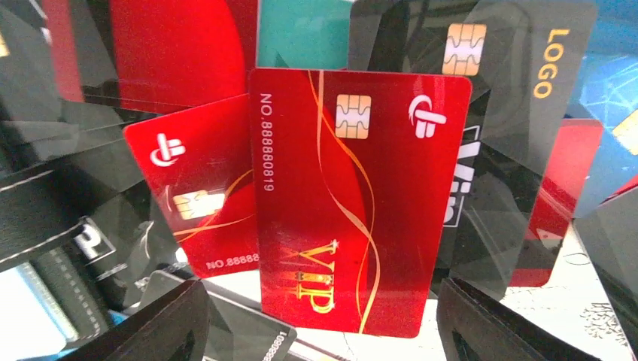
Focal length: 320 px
Q1. With x increasing toward the image's left edge, which of the black VIP card at (x=510, y=44) or the red VIP card at (x=357, y=131) has the smaller x?
A1. the black VIP card

Q2. Which direction word would mislead someone about where the black VIP card at (x=510, y=44) is relative to the red VIP card at (x=357, y=131), right or left?
A2. left

Q3. If this image loads line by line from the top down, which of the red VIP card at (x=357, y=131) or the black VIP card at (x=510, y=44) appears on screen first?
A3. the black VIP card

